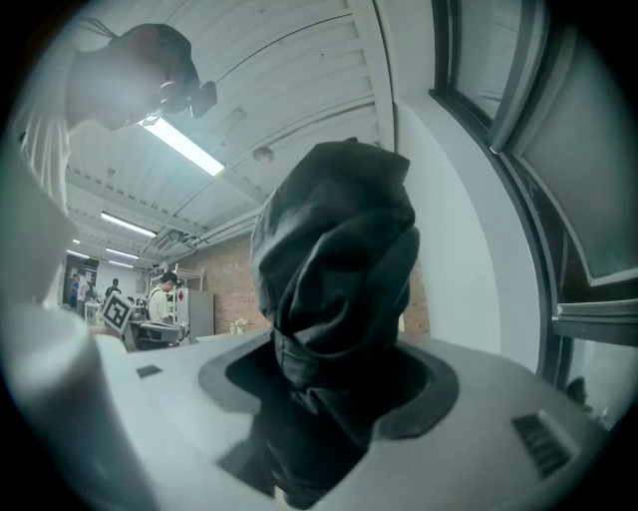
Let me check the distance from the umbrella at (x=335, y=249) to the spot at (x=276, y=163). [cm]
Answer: 205.7 cm.
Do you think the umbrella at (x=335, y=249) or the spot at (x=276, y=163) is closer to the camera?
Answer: The umbrella at (x=335, y=249).
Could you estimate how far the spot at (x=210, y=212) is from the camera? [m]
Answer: 2.409 m.
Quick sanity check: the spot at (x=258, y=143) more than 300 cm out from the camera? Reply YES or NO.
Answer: NO.
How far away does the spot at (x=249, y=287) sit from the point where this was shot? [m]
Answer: 2.249 m.
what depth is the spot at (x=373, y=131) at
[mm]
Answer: 1332 mm.
